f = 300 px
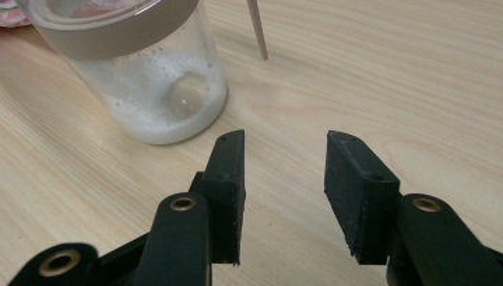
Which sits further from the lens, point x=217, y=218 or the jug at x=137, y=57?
I'd go with the jug at x=137, y=57.

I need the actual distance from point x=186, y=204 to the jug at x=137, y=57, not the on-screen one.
Around 3.9 in, point to point.

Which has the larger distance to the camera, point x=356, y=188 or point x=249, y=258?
Point x=249, y=258 is more distant.

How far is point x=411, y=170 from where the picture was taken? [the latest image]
It's 6.6 in away.

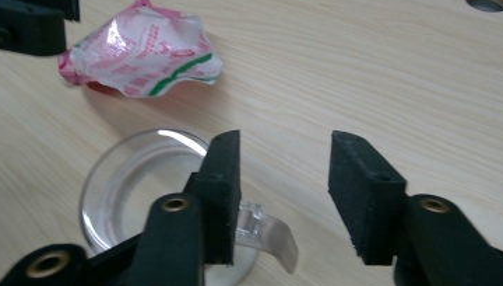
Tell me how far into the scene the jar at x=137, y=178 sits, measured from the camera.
The depth is 11.2 in.

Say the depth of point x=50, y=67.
Estimated at 15.4 in.

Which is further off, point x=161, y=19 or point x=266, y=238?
Point x=161, y=19 sits farther back.

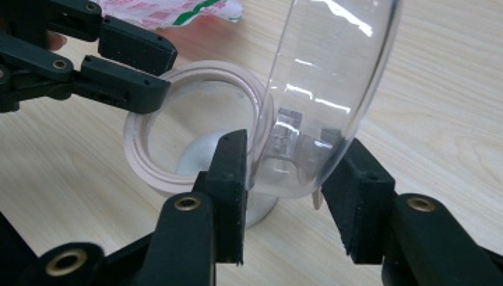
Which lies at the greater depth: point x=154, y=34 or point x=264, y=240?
Point x=264, y=240 is more distant.

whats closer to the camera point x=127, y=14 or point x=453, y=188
Point x=453, y=188, I think.

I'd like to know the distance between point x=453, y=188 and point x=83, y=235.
roughly 10.8 in

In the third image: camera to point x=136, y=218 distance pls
About 9.2 in.

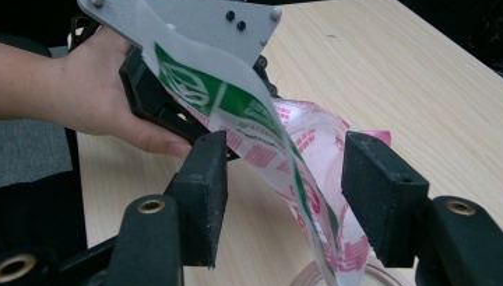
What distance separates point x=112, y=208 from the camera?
Somewhere near 10.6 in.

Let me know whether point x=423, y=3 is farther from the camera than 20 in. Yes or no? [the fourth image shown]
Yes.

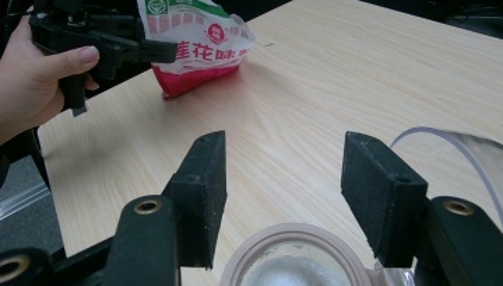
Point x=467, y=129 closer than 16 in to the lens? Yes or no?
Yes.

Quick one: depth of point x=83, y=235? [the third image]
Close to 9.2 in.

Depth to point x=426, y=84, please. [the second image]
It's 11.2 in away.

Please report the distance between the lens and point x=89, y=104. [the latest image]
Close to 19.0 in.

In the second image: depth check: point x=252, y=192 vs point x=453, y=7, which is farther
Point x=453, y=7 is the farther one.

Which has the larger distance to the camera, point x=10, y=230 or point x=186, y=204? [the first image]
The more distant is point x=10, y=230.

